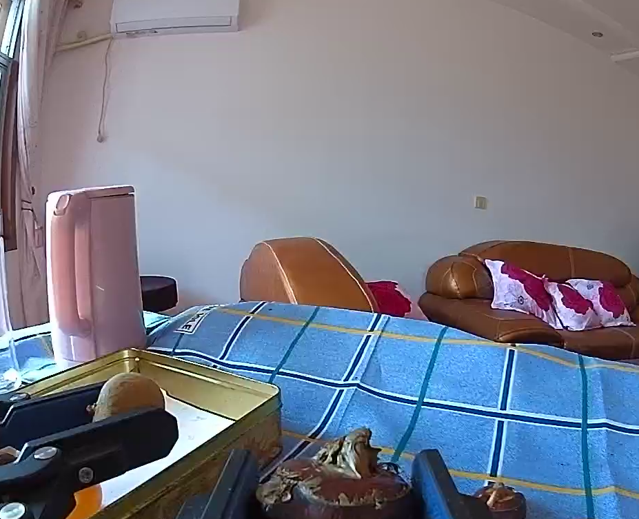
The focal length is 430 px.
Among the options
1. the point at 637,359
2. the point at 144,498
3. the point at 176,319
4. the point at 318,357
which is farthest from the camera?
the point at 637,359

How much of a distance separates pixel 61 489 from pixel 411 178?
281.0 centimetres

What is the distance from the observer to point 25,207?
1.96 meters

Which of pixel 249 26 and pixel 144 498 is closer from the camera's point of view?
pixel 144 498

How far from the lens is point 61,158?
89.32 inches

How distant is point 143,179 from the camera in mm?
2410

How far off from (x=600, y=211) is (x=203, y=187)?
10.317ft

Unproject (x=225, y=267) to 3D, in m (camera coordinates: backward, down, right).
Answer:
(-2.571, 0.036, -0.579)

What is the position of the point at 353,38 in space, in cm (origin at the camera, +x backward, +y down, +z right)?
(-256.6, -150.0, 20.7)

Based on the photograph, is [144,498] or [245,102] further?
[245,102]

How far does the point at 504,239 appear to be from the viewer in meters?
2.92

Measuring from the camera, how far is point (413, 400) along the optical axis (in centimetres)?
36.8

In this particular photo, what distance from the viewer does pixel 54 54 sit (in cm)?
211.1

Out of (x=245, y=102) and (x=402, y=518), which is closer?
(x=402, y=518)

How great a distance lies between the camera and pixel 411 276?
2806 millimetres

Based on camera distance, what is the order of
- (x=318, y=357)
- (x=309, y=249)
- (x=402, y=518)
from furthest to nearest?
(x=309, y=249), (x=318, y=357), (x=402, y=518)

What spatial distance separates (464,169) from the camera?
2816 mm

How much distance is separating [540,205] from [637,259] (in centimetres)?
135.3

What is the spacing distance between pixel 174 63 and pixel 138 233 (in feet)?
3.60

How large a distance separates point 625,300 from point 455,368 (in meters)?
3.15

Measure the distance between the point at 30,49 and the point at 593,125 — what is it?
4.07 m

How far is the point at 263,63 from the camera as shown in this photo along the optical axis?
8.110 ft

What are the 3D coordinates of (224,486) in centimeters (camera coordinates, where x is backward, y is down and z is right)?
(-8.9, 5.3, -2.4)
